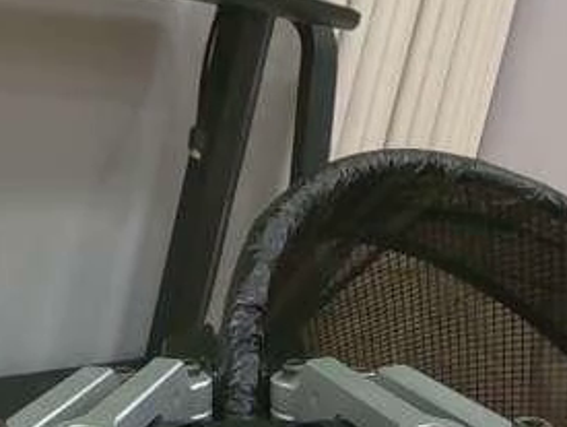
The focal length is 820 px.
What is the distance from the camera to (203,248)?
0.98 metres

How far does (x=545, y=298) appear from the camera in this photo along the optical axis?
31.4 centimetres

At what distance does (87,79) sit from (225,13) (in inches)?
7.04

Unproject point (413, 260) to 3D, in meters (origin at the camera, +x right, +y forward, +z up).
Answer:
(0.046, 0.302, -0.017)

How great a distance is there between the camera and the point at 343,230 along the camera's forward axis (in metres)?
0.28

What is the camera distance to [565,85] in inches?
46.30

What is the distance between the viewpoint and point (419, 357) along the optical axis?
0.31 metres

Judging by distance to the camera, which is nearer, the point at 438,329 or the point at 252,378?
the point at 252,378

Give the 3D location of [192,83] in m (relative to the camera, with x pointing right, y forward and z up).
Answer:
(-0.117, 1.034, 0.168)

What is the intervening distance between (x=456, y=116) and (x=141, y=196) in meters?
0.46

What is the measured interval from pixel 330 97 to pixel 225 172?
0.17m

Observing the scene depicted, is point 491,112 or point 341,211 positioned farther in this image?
point 491,112

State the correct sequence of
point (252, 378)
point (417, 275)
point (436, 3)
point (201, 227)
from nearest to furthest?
point (252, 378), point (417, 275), point (201, 227), point (436, 3)

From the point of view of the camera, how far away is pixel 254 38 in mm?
919

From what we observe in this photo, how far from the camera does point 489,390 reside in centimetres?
31.3

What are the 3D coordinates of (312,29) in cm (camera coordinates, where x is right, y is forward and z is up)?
(2.8, 82.4, 18.7)

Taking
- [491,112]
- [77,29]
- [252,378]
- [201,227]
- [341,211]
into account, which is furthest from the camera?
[491,112]

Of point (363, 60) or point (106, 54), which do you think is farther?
point (363, 60)

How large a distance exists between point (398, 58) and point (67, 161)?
0.44m

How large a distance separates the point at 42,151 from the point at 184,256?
0.21 meters

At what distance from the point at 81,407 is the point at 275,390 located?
0.05 meters

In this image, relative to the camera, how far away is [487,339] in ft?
1.03

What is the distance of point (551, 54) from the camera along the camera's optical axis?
46.80 inches
